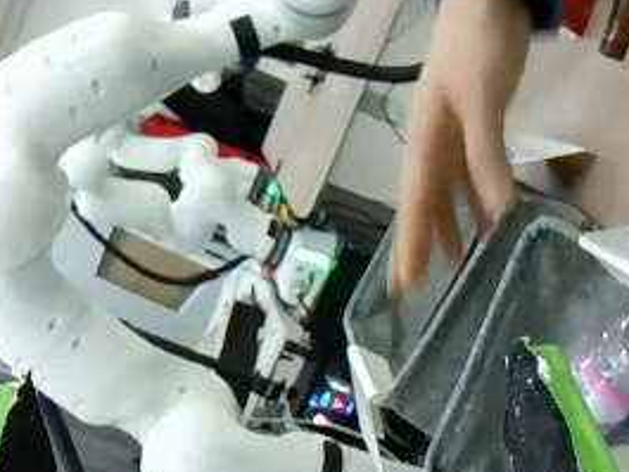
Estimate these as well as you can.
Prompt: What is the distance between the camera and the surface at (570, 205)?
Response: Roughly 769 mm.

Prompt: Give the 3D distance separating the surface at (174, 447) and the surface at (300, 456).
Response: Approximately 141 mm.

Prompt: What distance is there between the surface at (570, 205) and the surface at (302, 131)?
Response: It comes to 1665 mm.

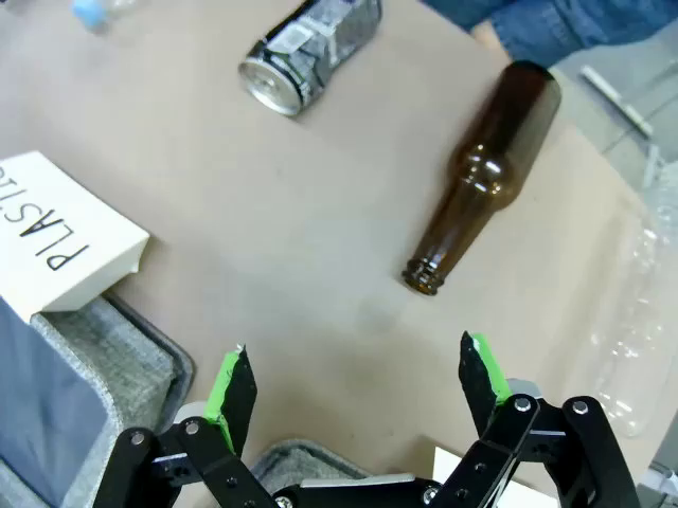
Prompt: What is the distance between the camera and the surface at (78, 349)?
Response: Roughly 146 mm.

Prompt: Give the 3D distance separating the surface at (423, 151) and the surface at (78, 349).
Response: Approximately 250 mm.

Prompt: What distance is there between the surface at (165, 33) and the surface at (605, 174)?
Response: It comes to 405 mm.

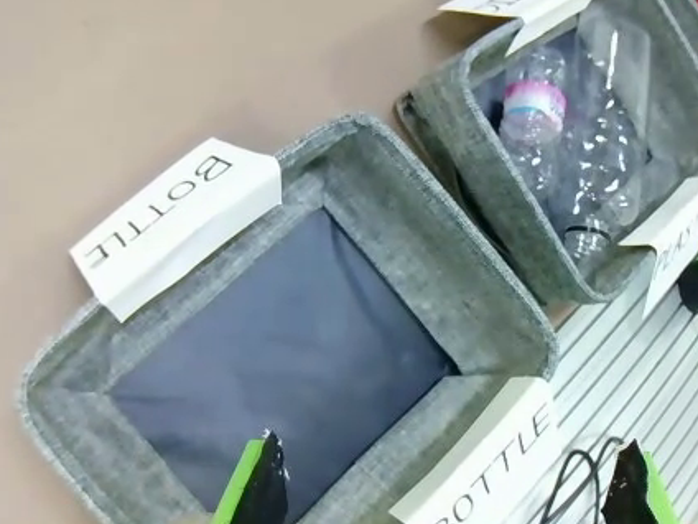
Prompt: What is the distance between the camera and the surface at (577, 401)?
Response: Roughly 668 mm.

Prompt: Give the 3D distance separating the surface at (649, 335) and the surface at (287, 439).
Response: Approximately 544 mm.

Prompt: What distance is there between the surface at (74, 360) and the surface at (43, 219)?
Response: It comes to 109 mm.

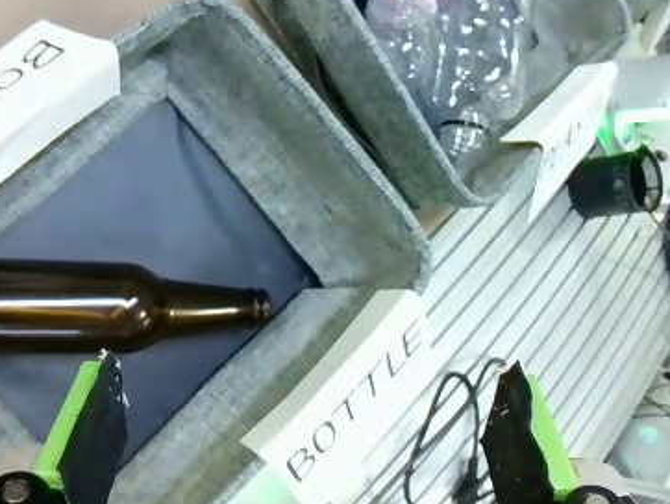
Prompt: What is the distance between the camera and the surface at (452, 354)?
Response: Roughly 725 mm.

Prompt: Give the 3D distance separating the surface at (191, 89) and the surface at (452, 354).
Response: Approximately 435 mm.

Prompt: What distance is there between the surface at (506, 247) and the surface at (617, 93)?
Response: It comes to 296 mm.

